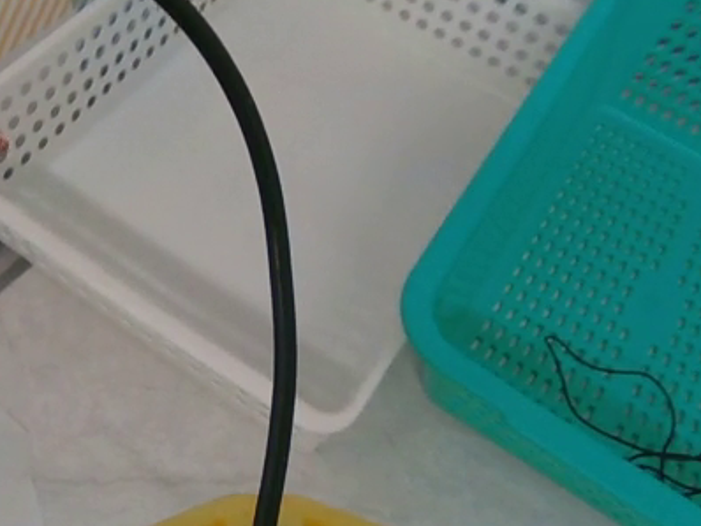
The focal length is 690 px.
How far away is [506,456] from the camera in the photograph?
386 millimetres

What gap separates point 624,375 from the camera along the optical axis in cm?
42.1

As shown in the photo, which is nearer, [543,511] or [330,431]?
[330,431]

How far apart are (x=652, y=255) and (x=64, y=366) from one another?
0.370 meters

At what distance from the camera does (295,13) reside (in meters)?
0.520

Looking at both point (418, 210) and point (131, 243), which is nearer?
point (131, 243)

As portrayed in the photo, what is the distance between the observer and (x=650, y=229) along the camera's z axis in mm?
483

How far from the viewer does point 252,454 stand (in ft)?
1.169

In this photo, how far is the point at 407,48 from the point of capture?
524mm

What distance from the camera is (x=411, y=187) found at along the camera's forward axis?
462mm

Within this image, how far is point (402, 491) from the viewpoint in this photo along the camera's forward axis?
1.196ft

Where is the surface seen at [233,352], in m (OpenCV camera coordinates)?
(-0.066, 0.050, 0.381)

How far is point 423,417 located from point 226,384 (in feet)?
0.404

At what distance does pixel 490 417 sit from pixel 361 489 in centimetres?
7.7

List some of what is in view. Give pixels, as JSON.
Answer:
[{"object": "black cable", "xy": [273, 287]}]

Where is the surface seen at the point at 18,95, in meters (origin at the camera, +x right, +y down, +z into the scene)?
(-0.180, -0.091, 0.357)

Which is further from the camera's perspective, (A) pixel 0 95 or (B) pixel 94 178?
(B) pixel 94 178

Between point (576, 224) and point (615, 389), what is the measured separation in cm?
11.3
